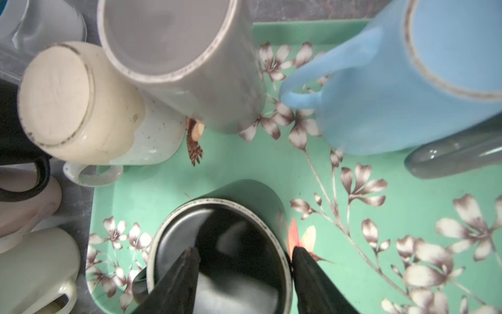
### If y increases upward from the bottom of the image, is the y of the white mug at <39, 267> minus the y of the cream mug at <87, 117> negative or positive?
negative

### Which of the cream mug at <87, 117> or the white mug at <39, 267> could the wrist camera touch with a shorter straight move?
the cream mug

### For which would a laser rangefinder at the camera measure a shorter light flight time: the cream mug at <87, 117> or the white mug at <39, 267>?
the cream mug

